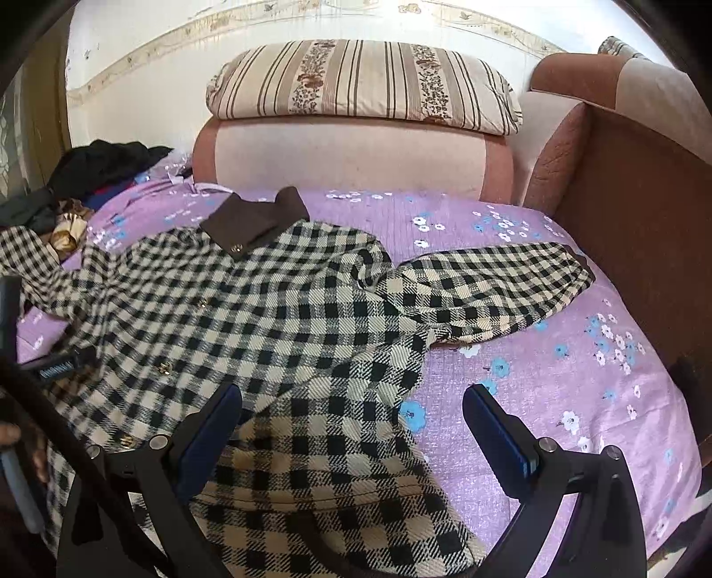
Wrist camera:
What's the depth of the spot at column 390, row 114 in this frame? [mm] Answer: About 466mm.
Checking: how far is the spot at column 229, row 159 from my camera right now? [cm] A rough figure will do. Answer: About 53cm.
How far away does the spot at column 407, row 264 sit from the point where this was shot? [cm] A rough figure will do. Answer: About 28cm.
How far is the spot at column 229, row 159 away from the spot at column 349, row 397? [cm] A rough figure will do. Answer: About 61cm.
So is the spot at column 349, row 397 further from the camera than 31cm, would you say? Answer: Nope.
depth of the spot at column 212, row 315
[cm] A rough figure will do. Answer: About 26cm.
